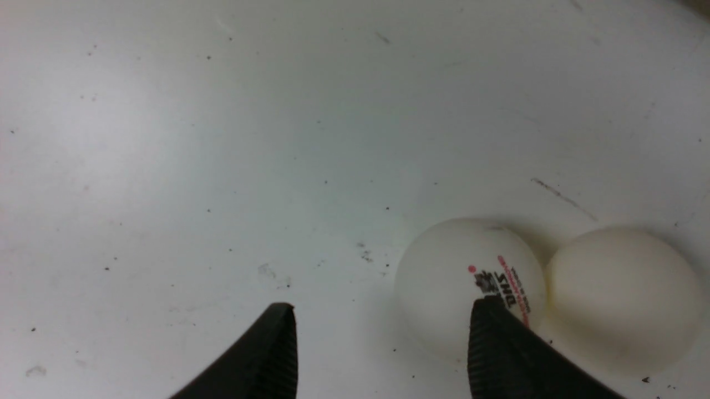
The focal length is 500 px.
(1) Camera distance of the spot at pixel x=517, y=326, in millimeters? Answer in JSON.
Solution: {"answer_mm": 100}
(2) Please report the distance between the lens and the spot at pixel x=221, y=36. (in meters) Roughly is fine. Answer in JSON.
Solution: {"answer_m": 0.15}
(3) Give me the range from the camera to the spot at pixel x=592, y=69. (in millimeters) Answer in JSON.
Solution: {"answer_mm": 154}
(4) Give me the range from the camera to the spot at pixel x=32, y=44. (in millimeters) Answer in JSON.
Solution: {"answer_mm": 154}
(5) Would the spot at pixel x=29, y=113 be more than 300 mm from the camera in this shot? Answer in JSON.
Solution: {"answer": false}
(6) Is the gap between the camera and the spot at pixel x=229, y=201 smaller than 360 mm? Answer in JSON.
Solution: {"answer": true}
